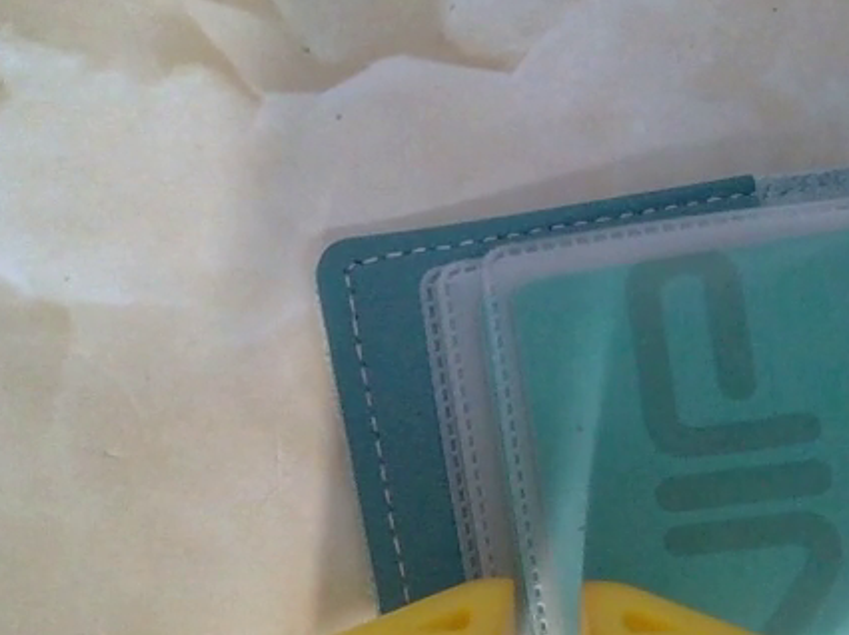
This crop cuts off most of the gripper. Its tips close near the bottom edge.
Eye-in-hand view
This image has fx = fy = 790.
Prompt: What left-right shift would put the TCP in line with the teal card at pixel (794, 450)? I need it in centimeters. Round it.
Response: Right 3 cm.

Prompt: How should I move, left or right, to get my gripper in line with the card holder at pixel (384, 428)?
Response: Left.

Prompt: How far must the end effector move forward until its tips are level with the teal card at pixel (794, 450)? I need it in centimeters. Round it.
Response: 1 cm.

